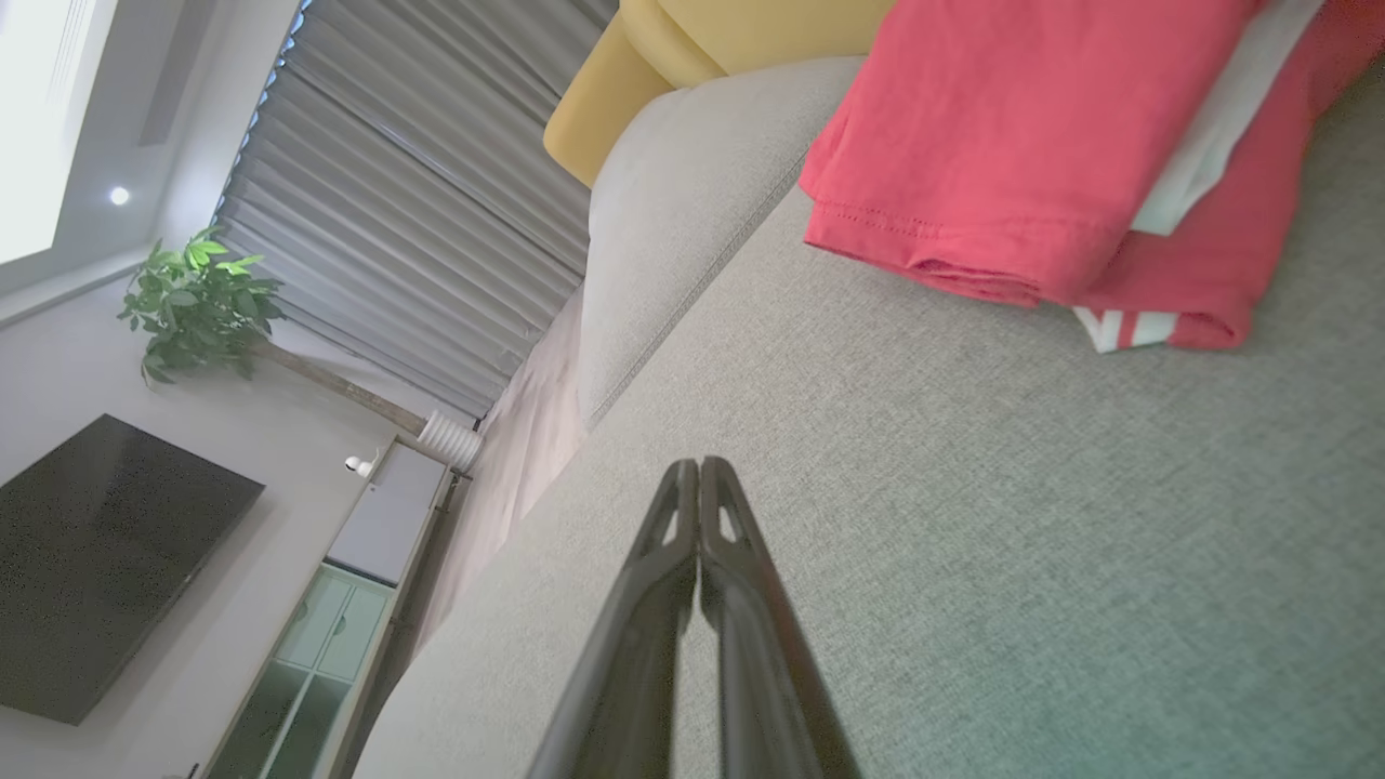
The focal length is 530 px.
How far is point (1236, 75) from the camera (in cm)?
11.2
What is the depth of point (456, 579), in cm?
225.3
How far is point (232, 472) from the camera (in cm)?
246.4
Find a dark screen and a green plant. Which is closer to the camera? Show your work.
Dark screen: pixel (99, 563), depth ≈ 186.5 cm
Green plant: pixel (196, 298), depth ≈ 261.0 cm
Comparison: 186.5 < 261.0
Answer: dark screen
